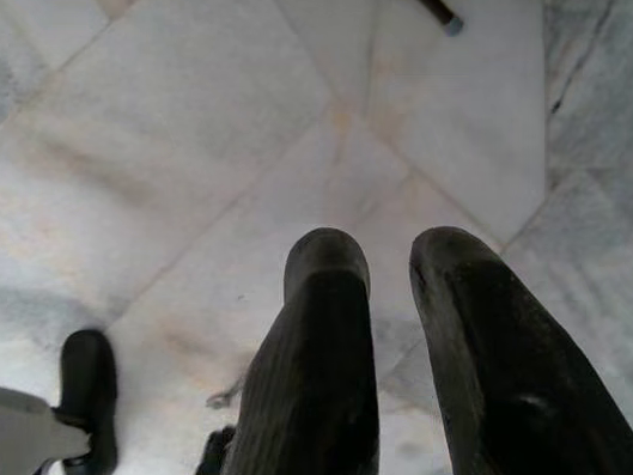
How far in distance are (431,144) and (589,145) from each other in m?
0.228

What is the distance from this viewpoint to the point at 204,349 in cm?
64.2

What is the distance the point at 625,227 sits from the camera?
673 millimetres

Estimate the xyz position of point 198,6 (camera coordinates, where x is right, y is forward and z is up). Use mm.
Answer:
(-167, 685, 327)

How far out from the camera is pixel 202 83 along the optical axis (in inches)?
26.55

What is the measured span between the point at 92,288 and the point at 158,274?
9.0cm

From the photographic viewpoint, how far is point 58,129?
2.182 feet

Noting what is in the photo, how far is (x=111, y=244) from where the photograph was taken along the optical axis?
0.652 meters

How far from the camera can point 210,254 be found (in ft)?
2.141

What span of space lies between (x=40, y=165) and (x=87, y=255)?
0.141 meters

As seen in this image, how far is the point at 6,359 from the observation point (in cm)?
64.2

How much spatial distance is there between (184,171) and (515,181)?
457 mm

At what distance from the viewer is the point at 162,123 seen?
66.8cm

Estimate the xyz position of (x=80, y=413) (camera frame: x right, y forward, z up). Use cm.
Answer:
(-28.6, 58.9, -21.4)

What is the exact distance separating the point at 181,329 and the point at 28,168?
30.5 centimetres

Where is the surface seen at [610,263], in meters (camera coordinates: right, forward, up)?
(0.409, 0.667, -0.037)

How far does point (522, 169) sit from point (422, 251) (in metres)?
0.653

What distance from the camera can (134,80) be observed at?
67.3 cm
